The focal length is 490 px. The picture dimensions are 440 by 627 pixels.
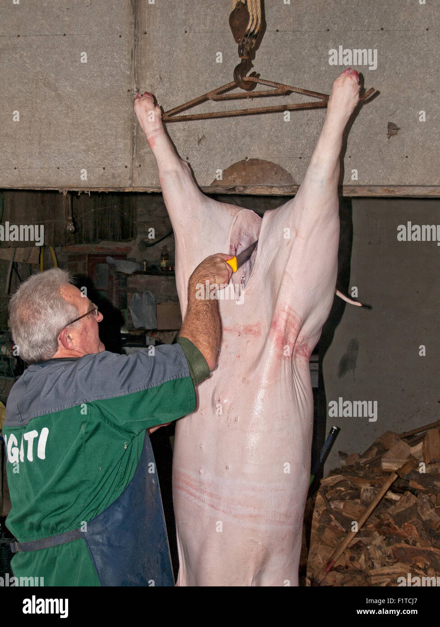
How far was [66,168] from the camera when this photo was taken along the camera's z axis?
244 centimetres

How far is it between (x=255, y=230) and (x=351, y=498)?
3.47m

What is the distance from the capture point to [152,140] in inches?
89.2

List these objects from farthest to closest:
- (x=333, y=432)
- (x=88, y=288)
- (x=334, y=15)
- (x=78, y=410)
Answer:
1. (x=88, y=288)
2. (x=333, y=432)
3. (x=334, y=15)
4. (x=78, y=410)

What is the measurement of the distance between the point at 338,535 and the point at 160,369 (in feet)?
11.2

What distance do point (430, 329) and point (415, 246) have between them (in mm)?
935

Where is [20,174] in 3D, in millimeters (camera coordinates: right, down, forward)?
(-1006, -700, 2459)

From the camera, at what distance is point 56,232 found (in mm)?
5121

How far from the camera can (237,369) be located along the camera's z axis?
198 cm

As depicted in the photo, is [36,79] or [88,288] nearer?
[36,79]

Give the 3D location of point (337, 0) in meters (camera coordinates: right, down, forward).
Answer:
(0.54, -1.45, 2.25)

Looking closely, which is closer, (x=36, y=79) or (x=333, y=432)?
(x=36, y=79)

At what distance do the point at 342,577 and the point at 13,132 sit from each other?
3.99m

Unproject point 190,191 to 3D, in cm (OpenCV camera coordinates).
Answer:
(-14, -56, 224)

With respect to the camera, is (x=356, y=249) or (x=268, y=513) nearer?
(x=268, y=513)

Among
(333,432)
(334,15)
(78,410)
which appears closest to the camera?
(78,410)

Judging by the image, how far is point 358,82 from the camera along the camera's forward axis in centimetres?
186

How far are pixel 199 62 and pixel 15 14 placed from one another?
94cm

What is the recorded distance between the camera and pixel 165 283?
596cm

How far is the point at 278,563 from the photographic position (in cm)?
194

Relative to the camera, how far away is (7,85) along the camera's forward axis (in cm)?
240

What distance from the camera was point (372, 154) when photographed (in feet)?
7.54

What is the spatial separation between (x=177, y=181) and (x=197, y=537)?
1.54 meters
